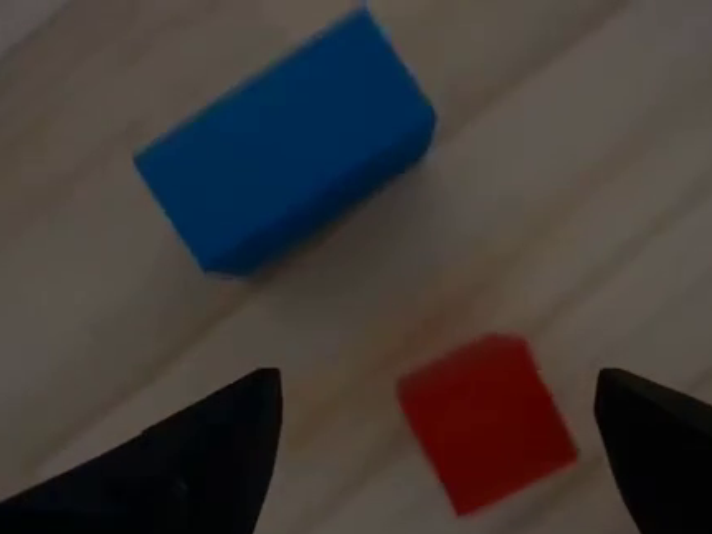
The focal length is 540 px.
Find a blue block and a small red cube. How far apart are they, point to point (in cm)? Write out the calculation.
Blue block: pixel (283, 141), depth ≈ 11.5 cm
Small red cube: pixel (488, 420), depth ≈ 11.3 cm
Difference across the image ≈ 7.4 cm
Depth difference = 11.5 − 11.3 = 0.2 cm
Distance = √(difference across the image² + depth difference²) = √(7.4² + 0.2²) = 7.4 cm
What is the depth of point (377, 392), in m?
0.14
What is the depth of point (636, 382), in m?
0.10
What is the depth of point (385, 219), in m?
0.14
